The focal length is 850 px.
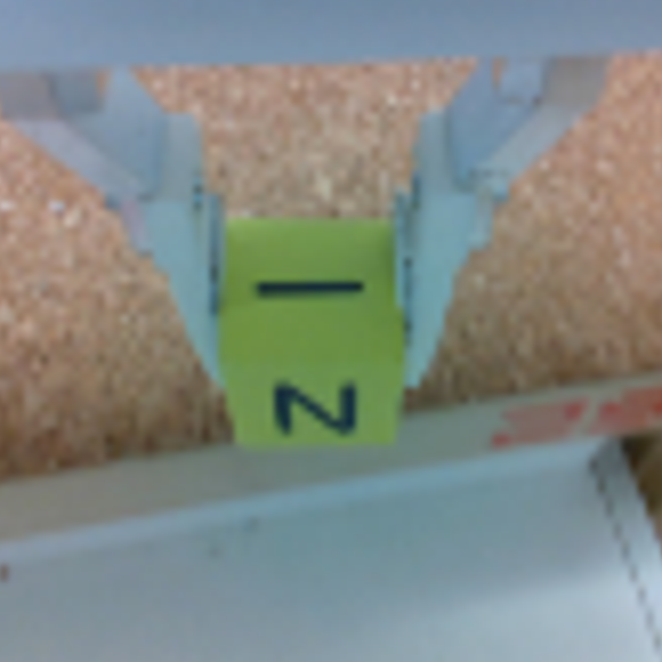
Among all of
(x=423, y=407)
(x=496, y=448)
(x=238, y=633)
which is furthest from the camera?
(x=238, y=633)

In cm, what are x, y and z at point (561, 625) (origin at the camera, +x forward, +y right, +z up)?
(28.8, 7.8, -10.0)

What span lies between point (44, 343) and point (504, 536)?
17.4 cm

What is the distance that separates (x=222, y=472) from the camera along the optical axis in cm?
22.1

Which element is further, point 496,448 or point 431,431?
point 496,448

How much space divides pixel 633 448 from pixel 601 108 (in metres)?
0.147

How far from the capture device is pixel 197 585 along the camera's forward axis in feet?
0.966

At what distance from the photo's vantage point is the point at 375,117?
0.851ft

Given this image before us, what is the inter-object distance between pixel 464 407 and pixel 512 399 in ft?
0.040

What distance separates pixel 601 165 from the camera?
0.249 metres

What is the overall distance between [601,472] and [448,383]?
132 millimetres

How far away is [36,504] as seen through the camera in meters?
0.215

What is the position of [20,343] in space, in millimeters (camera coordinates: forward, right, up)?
(218, -79, -3)

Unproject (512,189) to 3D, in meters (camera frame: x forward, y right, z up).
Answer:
(0.243, 0.052, 0.041)

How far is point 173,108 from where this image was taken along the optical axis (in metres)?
0.261

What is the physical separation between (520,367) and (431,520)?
4.28 inches

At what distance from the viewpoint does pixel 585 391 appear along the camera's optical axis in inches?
8.42

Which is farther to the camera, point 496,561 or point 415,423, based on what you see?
point 496,561

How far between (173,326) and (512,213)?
9.9 centimetres

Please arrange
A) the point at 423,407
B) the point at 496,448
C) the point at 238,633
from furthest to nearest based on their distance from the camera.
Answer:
the point at 238,633 → the point at 496,448 → the point at 423,407

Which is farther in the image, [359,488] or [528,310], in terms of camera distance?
[359,488]

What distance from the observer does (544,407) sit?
0.219m

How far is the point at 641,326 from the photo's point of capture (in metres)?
0.222
